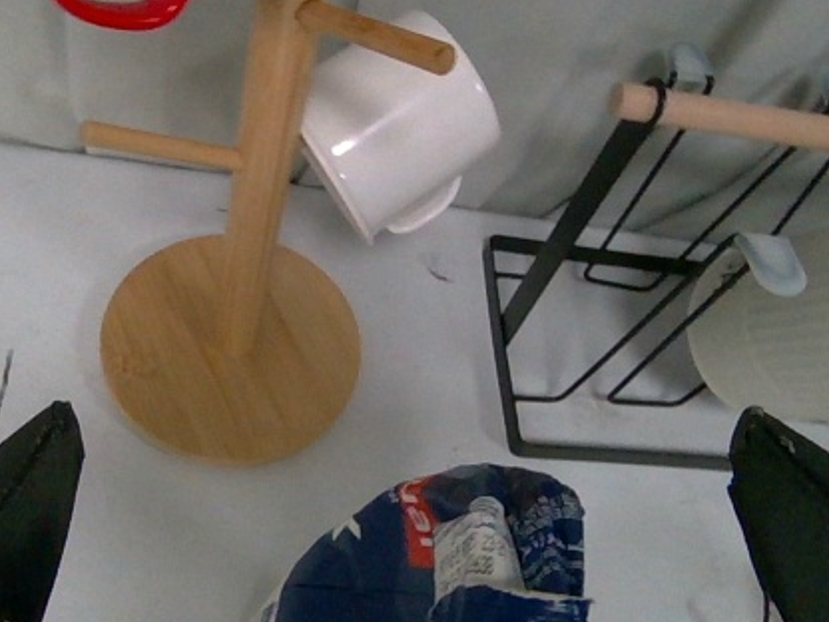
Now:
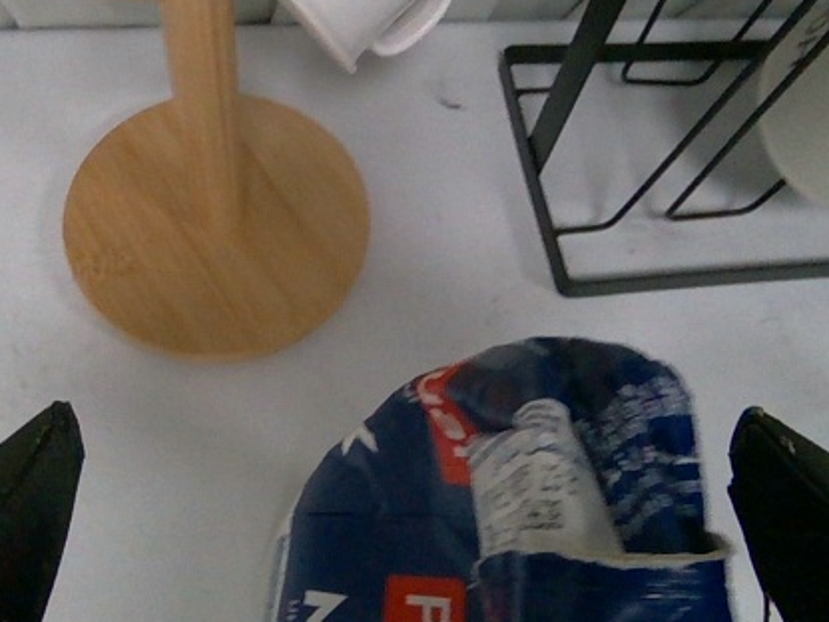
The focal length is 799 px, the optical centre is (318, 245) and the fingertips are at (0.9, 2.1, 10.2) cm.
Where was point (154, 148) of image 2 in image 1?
[188, 275]
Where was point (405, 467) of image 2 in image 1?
[380, 553]
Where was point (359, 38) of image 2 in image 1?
[379, 220]
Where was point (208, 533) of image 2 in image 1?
[184, 614]
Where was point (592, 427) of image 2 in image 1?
[518, 520]
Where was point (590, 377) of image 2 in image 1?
[521, 491]
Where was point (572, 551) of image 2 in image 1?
[496, 585]
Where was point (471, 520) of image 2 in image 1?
[428, 591]
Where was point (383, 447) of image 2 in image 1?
[365, 536]
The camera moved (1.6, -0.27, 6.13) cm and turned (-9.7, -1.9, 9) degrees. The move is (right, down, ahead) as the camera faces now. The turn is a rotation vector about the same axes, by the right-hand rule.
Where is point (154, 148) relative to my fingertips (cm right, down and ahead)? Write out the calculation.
In image 1: (188, 275)
Lens distortion: small
Without the rotation = (188, 275) rotated by (9.7, 1.9, -9) degrees = (210, 158)
Parallax in x = 210 - 154 = 56 px
Pixels from centre = 210 - 318 = -108 px
Depth = (focal length * move right - pixels from centre * move ahead) / parallax = (799 * 1.6 - (-108) * 6.13) / 56 = (1278.4 - (-662.04)) / 56 = 1940.44 / 56 = 34.7 cm
Right of the camera = (x - centre x) * depth / focal length = (154 - 318) * 34.7 / 799 = -7.1 cm
Down from the camera = (y - centre y) * depth / focal length = (148 - 245) * 34.7 / 799 = -4.2 cm
From the fingertips = (right, down, depth) - fingertips = (-7.1, -4.2, 34.7) - (0.9, 2.1, 10.2) = (-8.0, -6.3, 24.5) cm
If I closed now, would that point be between the fingertips? no
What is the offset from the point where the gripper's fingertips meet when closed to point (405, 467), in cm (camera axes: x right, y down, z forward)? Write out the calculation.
In image 1: (380, 553)
Lens distortion: small
Without the rotation = (380, 553) rotated by (9.7, 1.9, -9) degrees = (438, 393)
Parallax in y = 393 - 467 = -74 px
Pixels from centre = 393 - 245 = 148 px
Depth = (focal length * move down - pixels from centre * move ahead) / parallax = (799 * (-0.27) - 148 * 6.13) / (-74) = (-215.73 - 907.24) / (-74) = -1122.97 / (-74) = 15.2 cm
Right of the camera = (x - centre x) * depth / focal length = (405 - 318) * 15.2 / 799 = 1.7 cm
Down from the camera = (y - centre y) * depth / focal length = (467 - 245) * 15.2 / 799 = 4.2 cm
From the fingertips = (right, down, depth) - fingertips = (1.7, 4.2, 15.2) - (0.9, 2.1, 10.2) = (0.8, 2.1, 5.0) cm
If I closed now, would that point be between the fingertips? no
